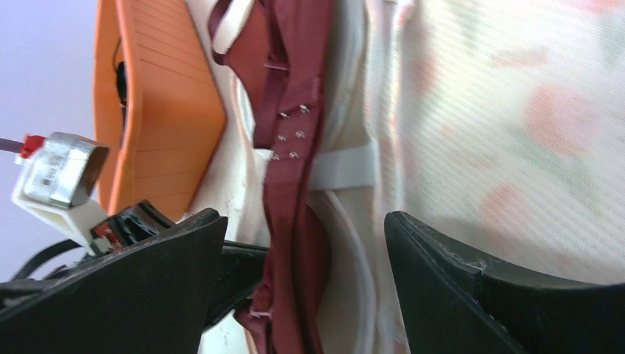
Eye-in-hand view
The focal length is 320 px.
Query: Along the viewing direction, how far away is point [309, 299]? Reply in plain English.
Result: As far as I can tell, point [309, 299] is 168 mm from the camera.
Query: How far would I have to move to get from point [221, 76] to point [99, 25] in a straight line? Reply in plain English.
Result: The distance of point [221, 76] from point [99, 25] is about 314 mm.
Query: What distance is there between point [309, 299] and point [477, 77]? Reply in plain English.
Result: Measured point to point, point [309, 299] and point [477, 77] are 137 mm apart.
